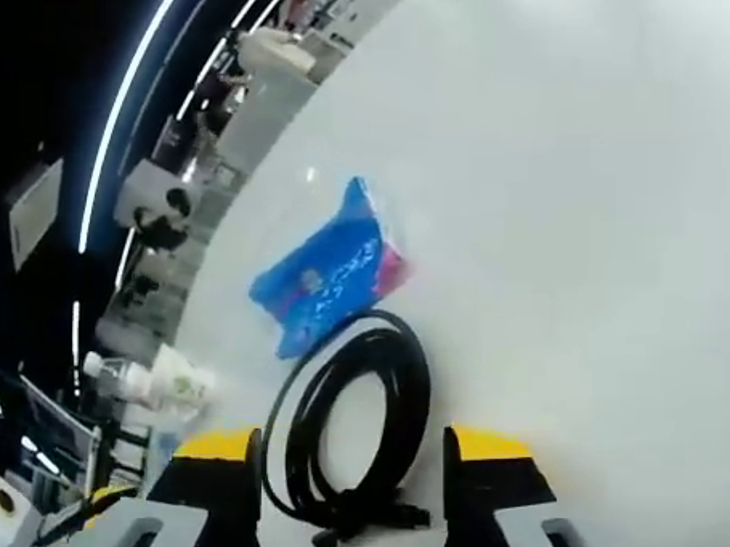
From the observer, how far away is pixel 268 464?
0.215 metres

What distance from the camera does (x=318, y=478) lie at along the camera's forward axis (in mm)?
162

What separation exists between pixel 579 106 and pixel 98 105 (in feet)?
14.804

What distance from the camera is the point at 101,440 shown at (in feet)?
1.879

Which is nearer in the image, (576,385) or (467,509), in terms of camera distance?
(467,509)

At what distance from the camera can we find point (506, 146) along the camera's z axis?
0.562 ft

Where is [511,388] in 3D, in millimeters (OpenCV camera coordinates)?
(55, 43, 113)

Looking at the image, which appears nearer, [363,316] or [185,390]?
[363,316]

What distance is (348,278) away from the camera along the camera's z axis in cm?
23.2

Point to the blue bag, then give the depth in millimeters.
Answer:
(329,284), 245 millimeters

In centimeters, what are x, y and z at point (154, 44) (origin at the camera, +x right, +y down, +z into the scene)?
(-283.8, -320.0, 320.7)

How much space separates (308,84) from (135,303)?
498.3 cm

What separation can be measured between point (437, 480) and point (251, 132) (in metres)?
1.270

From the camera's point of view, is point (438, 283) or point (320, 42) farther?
point (320, 42)

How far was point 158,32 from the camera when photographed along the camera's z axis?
10.160 ft

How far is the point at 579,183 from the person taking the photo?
0.405 feet

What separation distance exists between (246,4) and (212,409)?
241.65 inches

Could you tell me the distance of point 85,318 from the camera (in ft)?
13.804
